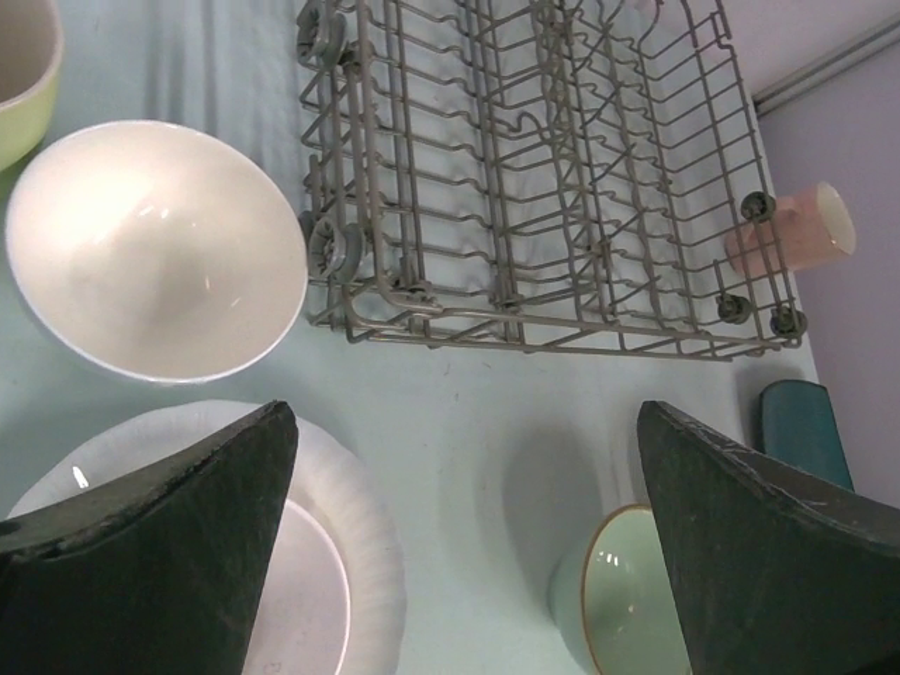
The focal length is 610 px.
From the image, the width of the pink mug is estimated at 7.3 cm.
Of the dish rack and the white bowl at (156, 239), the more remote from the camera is the dish rack.
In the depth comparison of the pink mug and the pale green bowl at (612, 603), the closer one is the pale green bowl.
